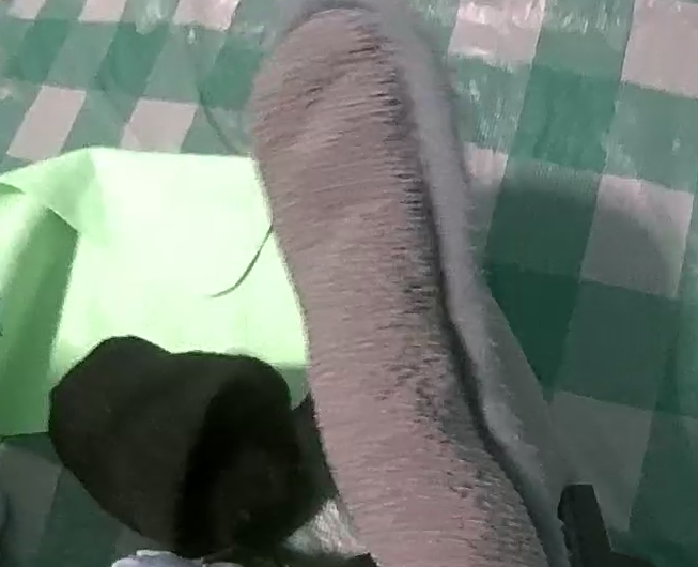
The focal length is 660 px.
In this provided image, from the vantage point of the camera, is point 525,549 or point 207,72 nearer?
point 525,549

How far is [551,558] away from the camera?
8.3 cm

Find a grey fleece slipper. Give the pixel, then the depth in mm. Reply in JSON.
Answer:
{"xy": [409, 333], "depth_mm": 87}

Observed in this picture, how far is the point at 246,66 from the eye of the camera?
0.792ft

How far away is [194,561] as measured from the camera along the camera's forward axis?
6.23 inches

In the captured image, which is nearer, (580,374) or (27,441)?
(580,374)

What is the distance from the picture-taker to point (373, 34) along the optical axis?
92 millimetres

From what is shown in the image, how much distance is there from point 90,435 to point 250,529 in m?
0.049

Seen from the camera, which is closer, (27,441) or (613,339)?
(613,339)

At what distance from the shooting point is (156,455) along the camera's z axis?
0.152 metres

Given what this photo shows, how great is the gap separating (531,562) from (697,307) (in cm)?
12.8

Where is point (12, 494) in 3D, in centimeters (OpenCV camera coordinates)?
(-12.5, 7.0, 20.7)

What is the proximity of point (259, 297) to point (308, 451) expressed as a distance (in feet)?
0.179

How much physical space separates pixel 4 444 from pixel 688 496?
0.229 m

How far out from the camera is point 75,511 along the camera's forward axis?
0.200m

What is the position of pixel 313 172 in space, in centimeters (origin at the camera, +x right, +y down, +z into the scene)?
(-0.5, -1.6, 9.5)

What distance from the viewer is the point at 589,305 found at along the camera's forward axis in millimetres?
184

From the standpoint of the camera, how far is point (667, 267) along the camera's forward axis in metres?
0.180
